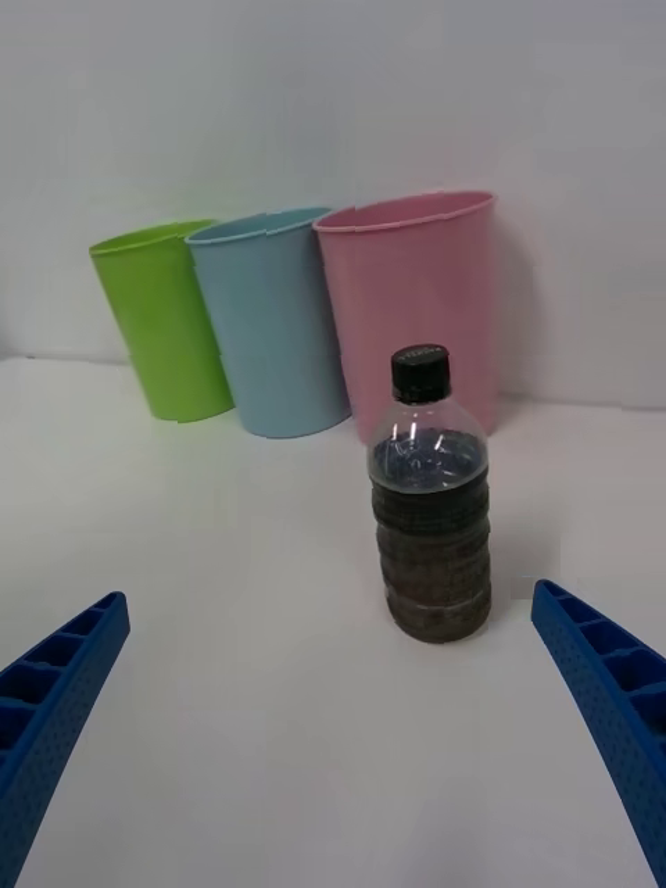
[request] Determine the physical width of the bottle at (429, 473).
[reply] 6.3 cm
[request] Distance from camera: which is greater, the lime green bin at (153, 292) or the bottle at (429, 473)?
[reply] the lime green bin
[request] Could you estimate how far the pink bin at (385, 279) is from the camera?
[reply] 45.0 cm
